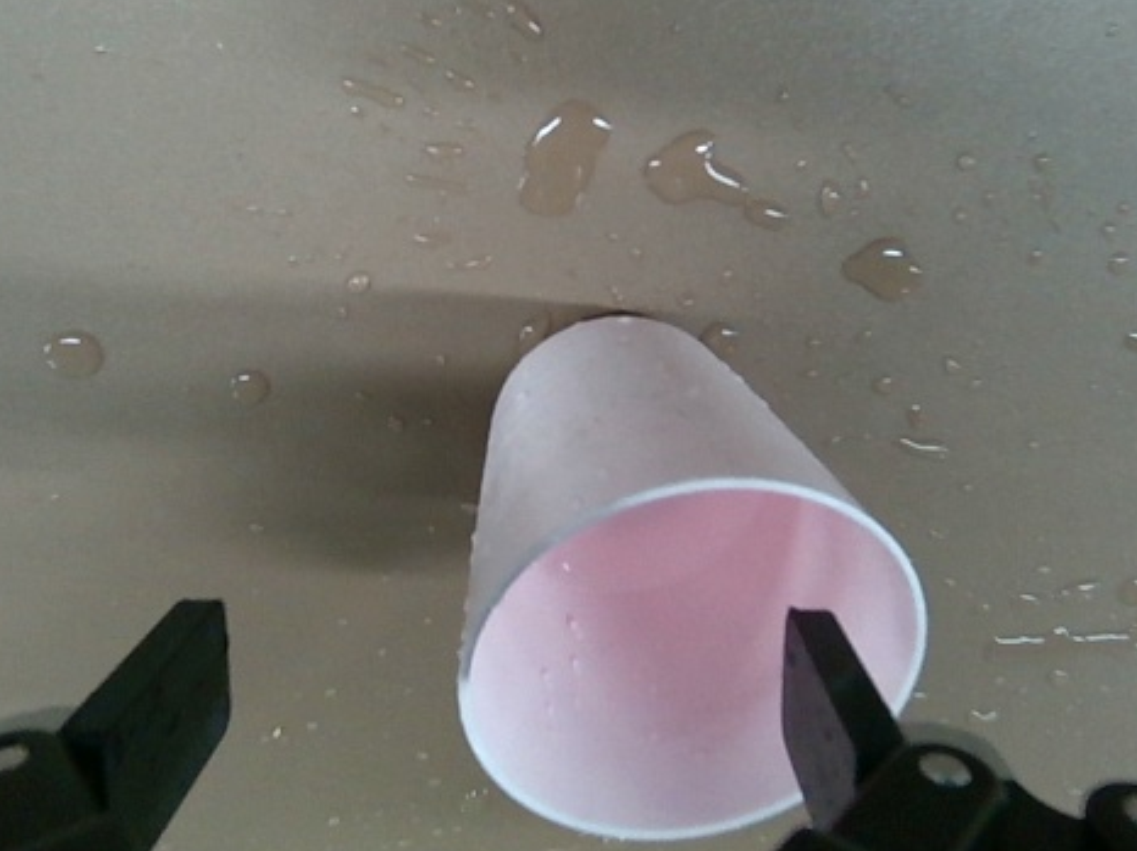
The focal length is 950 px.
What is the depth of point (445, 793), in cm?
27.7
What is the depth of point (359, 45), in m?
0.188
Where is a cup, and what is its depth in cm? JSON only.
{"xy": [589, 683], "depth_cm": 19.3}
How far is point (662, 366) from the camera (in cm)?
18.7
